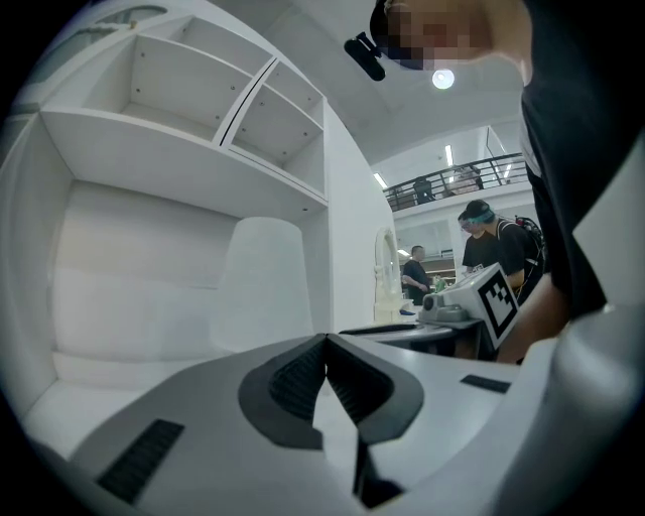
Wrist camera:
**How far back from the lens is the shade at <264, 278>?
1. 4.9 cm
2. 9.6 cm
3. 18.4 cm
4. 35.6 cm**
3

**I'm wondering how far the shade at <264, 278> is from the spot at pixel <298, 292>.
1. 5.6 cm
2. 3.2 cm
3. 9.8 cm**
1

**Please tell me the depth of the spot at pixel <425, 210> as seen from the camera.
1. 193.8 cm
2. 330.1 cm**
2

**Guess how far the spot at pixel <342, 323> is from the lens.
1. 23.3 cm
2. 12.9 cm
3. 76.7 cm
4. 42.3 cm**
3

**Does the spot at pixel <440, 148> sit beyond the 710 cm mark from the camera?
1. No
2. Yes**
1

**Say whether the spot at pixel <233, 214> sits closer to the lens than the spot at pixel <422, 184> does.
1. No
2. Yes**
2

**which one closer to camera, the spot at pixel <298, 292> or the spot at pixel <290, 128>?
1. the spot at pixel <290, 128>
2. the spot at pixel <298, 292>**
2

